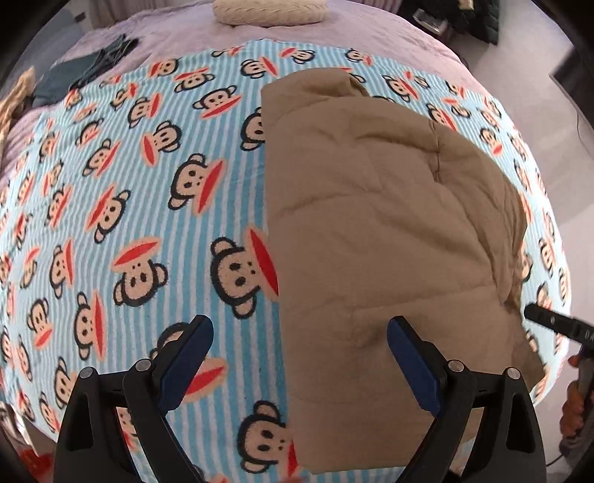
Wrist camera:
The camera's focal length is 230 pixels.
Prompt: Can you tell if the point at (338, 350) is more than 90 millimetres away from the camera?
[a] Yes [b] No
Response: a

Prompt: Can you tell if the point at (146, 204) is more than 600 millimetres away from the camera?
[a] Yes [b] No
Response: b

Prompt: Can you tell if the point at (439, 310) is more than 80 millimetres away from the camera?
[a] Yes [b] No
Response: a

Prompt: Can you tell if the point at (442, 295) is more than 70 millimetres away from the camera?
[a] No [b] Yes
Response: b

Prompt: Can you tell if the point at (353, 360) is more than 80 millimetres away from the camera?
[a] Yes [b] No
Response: a

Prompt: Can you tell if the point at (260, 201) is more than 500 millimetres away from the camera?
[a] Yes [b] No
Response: b

